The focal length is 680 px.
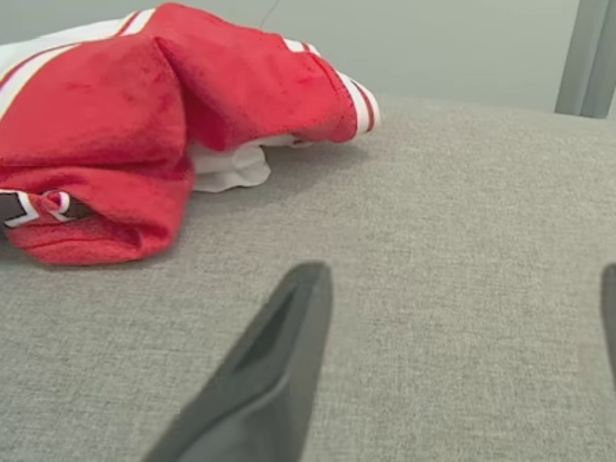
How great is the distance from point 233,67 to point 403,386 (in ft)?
0.50

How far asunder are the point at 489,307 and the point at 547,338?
26 millimetres

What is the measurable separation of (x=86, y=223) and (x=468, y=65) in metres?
0.47

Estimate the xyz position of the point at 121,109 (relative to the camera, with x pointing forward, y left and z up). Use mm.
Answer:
(273, 68, 45)

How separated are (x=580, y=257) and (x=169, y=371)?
0.18 m

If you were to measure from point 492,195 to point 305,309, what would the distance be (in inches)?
9.82

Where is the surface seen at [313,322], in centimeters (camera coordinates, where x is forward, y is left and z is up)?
(10.1, -0.1, -1.4)

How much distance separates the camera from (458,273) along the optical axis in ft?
0.91

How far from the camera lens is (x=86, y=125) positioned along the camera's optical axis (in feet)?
0.90

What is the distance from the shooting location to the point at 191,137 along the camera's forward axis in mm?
302

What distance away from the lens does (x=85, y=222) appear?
27.8cm

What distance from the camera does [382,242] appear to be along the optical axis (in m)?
0.29

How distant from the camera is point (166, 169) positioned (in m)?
0.29

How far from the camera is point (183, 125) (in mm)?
280

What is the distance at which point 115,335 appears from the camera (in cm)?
25.0

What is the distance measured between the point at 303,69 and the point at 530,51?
0.38 m

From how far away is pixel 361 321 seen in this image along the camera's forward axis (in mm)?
255

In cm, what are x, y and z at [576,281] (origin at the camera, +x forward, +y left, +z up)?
(27.4, -11.5, -2.2)
